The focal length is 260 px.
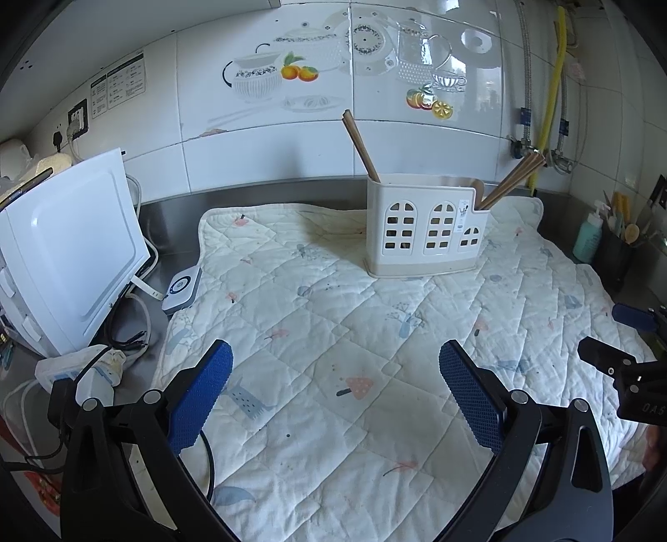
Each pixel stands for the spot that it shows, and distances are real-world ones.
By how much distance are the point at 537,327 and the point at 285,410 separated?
33.8 centimetres

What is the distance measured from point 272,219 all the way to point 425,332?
1.073 feet

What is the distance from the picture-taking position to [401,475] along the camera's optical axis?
0.503 feet

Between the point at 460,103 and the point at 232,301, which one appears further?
the point at 460,103

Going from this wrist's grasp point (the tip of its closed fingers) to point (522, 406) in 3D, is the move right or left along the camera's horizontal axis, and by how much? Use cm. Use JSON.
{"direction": "right", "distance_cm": 5.9}

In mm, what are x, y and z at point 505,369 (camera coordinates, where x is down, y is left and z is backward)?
(112, -190, -227)

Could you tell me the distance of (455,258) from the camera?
1.230ft

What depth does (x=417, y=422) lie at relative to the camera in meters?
0.194

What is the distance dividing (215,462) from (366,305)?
255 millimetres

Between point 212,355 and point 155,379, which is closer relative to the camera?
point 212,355

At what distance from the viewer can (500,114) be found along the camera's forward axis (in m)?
0.396

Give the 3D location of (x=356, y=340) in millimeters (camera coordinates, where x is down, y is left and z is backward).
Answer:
(79, -23, -280)

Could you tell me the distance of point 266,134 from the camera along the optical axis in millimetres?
408

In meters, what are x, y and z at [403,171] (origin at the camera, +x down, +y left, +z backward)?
(-0.194, -0.133, -0.468)

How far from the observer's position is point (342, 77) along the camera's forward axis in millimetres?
360

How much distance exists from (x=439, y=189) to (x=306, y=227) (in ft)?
0.828

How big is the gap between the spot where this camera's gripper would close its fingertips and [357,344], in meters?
0.155

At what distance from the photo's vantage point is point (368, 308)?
0.325 m

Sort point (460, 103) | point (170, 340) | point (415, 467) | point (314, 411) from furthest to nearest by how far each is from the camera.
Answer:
point (460, 103) → point (170, 340) → point (314, 411) → point (415, 467)

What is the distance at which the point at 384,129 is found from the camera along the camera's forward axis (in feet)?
1.378

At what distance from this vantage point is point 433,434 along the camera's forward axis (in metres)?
0.182

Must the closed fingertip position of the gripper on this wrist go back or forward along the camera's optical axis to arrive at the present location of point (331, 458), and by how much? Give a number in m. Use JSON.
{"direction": "forward", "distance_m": 0.040}

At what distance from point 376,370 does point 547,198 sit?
635mm

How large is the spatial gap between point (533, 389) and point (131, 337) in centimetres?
51.8

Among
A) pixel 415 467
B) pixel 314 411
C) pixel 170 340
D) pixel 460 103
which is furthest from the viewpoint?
pixel 460 103

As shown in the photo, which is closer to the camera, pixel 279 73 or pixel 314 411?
pixel 314 411

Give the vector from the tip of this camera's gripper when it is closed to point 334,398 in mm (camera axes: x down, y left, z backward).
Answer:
(86, 1, -90)
